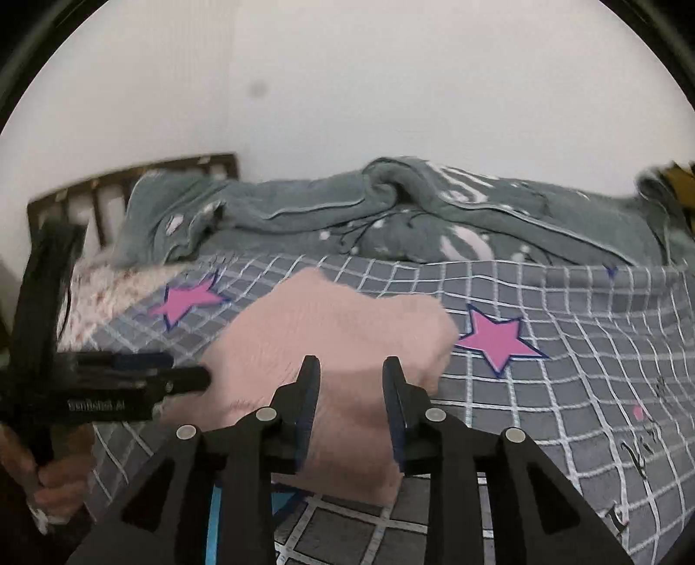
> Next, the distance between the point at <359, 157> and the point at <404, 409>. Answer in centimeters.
92.8 centimeters
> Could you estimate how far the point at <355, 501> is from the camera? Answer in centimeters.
12.5 centimeters
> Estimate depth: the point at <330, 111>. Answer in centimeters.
81.2 centimeters
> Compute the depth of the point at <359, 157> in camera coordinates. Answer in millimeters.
850 millimeters
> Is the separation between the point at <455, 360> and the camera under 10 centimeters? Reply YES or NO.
NO
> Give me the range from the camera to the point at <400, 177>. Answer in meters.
0.462 meters
